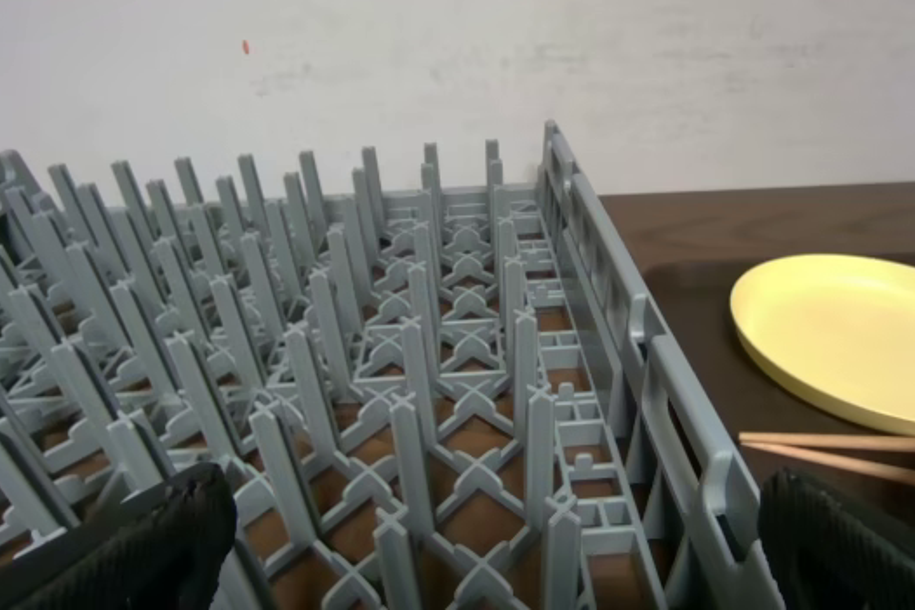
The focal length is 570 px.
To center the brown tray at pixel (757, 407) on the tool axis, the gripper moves 0.157m right and 0.130m down.
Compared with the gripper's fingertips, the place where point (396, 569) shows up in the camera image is lower.
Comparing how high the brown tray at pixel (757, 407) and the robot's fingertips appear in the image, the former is higher.
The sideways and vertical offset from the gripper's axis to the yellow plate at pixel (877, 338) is 0.261m right and 0.118m down.
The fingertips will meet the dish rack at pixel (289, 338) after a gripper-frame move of 0.093m left, 0.060m down and 0.156m forward.
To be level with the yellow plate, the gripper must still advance 0.258m.
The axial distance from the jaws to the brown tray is 0.197m.
